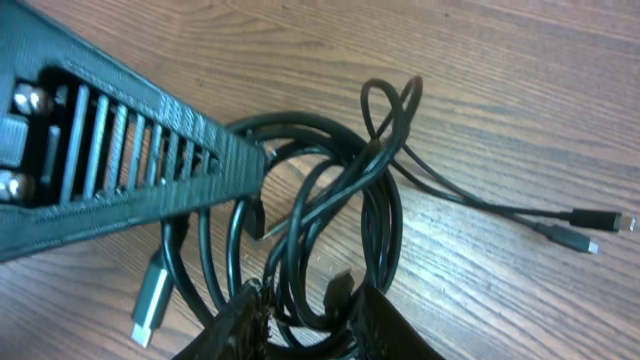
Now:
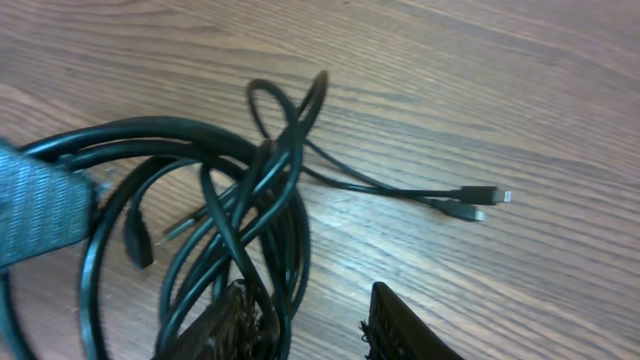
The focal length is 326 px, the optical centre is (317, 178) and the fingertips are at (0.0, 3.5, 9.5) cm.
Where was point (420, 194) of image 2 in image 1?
[520, 212]
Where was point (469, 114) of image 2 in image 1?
[580, 129]
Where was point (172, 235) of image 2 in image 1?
[274, 231]
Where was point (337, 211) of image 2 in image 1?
[428, 219]
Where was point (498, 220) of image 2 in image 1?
[611, 245]
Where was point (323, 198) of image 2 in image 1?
[415, 205]
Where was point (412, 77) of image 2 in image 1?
[515, 89]
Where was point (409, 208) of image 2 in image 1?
[505, 223]
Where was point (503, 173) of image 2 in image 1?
[619, 194]
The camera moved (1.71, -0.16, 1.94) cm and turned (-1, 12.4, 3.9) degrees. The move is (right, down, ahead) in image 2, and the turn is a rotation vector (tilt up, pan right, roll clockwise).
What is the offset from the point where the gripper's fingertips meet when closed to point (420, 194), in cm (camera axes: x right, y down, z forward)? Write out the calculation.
Same point in image 1: (520, 212)
Lens distortion: small, but there's too little parallax to triangulate reliably
Depth by eye ≈ 25.4 cm
Right of the camera = (x − centre x) × depth ÷ focal length = (420 − 317) × 25.4 ÷ 326 = 8.0 cm
Down from the camera = (y − centre y) × depth ÷ focal length = (194 − 178) × 25.4 ÷ 326 = 1.2 cm
Offset = (right, down, depth) − fingertips = (8.0, 1.2, 25.4) − (0.0, 3.5, 9.5) = (8.0, -2.3, 15.9) cm
Between the fingers? no
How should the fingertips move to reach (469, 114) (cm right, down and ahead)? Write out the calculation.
Same point in image 1: (580, 129)
Lens distortion: small
Corrected for the turn = (580, 129) rotated by (1, -12.4, -3.9) degrees = (477, 117)
Shift in x = 477 − 469 = 8 px, too small to triangulate
Depth by eye ≈ 27.3 cm
Right of the camera = (x − centre x) × depth ÷ focal length = (469 − 317) × 27.3 ÷ 326 = 12.7 cm
Down from the camera = (y − centre y) × depth ÷ focal length = (114 − 178) × 27.3 ÷ 326 = -5.4 cm
Offset = (right, down, depth) − fingertips = (12.7, -5.4, 27.3) − (0.0, 3.5, 9.5) = (12.7, -8.9, 17.8) cm
Between the fingers? no
